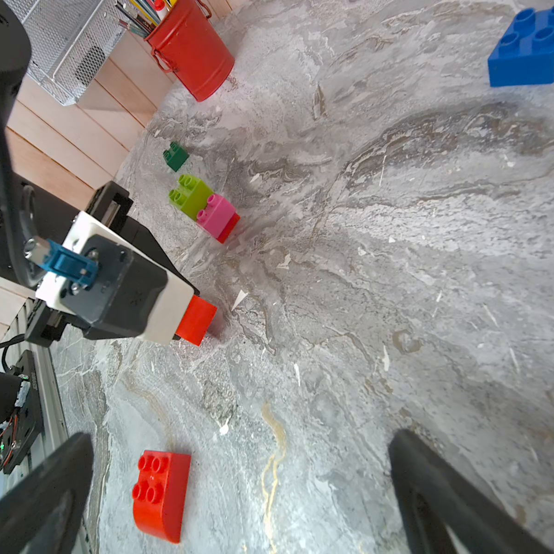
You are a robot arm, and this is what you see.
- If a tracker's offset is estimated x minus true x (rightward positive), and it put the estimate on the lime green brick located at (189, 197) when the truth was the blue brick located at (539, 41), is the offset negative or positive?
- negative
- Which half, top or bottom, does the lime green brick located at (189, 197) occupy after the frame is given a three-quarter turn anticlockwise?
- top
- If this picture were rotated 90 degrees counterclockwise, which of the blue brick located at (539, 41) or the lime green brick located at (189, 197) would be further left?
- the blue brick
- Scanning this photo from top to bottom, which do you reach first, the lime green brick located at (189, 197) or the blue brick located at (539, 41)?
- the blue brick
